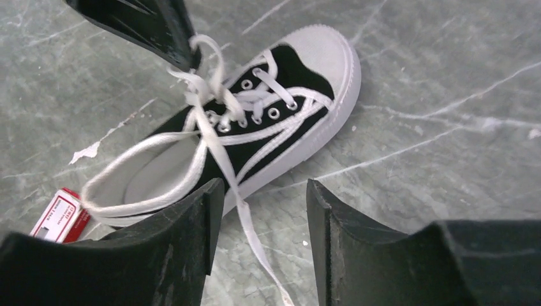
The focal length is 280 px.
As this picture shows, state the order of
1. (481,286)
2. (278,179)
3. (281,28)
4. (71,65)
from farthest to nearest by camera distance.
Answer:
1. (71,65)
2. (281,28)
3. (278,179)
4. (481,286)

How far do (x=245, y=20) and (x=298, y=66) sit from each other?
0.12 m

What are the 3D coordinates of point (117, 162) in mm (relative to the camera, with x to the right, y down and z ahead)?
(-106, 7, 185)

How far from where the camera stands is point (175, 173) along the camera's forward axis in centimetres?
21.1

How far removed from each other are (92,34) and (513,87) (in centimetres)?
45.6

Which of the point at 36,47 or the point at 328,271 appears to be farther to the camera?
the point at 36,47

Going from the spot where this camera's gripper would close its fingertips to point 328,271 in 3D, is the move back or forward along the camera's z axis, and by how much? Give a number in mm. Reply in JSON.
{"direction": "back", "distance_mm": 64}

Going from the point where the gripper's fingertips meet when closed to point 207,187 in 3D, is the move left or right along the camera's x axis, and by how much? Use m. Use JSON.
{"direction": "left", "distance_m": 0.025}

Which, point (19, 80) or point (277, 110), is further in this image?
point (19, 80)

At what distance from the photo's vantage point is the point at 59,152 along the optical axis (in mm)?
295

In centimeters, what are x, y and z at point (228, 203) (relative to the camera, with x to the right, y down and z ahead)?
(-3.5, 3.9, 20.8)

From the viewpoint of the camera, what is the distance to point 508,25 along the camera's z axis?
25.3cm

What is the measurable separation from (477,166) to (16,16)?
579 millimetres

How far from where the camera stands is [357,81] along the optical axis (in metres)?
0.23

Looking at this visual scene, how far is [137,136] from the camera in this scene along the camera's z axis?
0.933ft

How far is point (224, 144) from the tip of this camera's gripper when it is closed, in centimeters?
5.4

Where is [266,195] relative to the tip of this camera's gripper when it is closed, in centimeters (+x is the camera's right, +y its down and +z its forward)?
(-0.2, 2.0, 9.3)

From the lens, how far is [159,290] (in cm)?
6.6

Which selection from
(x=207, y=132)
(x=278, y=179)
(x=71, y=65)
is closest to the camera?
(x=207, y=132)

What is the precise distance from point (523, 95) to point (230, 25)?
0.29 metres

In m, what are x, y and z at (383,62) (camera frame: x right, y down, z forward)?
(0.103, -0.085, 0.263)

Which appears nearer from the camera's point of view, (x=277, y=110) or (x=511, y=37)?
(x=277, y=110)

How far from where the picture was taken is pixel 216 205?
127 millimetres

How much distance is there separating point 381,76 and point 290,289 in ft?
0.67

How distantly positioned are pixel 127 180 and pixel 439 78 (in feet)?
0.90

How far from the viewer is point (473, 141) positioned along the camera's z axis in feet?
0.74

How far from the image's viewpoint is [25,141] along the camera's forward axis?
0.31 metres
